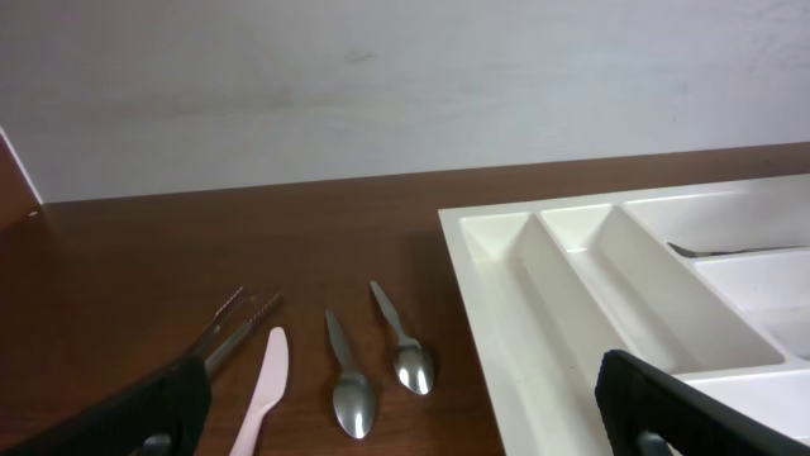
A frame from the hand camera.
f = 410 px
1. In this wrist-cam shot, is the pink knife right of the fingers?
No.
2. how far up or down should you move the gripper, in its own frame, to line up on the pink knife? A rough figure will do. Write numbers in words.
Down: sixteen centimetres.
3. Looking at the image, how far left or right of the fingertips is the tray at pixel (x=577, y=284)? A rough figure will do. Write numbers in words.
Right: thirteen centimetres.
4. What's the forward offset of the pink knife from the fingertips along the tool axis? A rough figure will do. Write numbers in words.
Fifteen centimetres.
